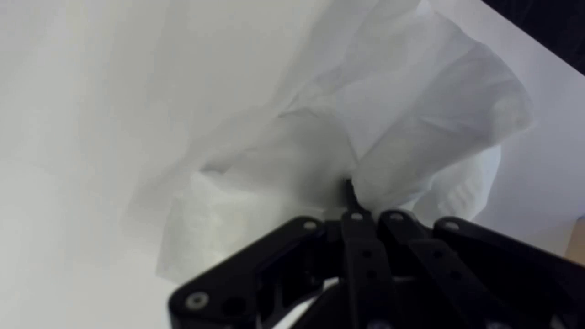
> Which is at a greater distance from the camera, the surface at (331,67) or the surface at (441,32)?
The surface at (331,67), it's more distant.
> distance camera the surface at (281,167)
160 mm from the camera.
> Quick one: depth of the surface at (326,27)?
169 mm or so.
> How far apart, point to point, are the surface at (156,79) and the surface at (281,167)?
Estimated: 73 mm.
> The surface at (441,32) is how far from the surface at (180,94)?
Straight line: 124 mm.
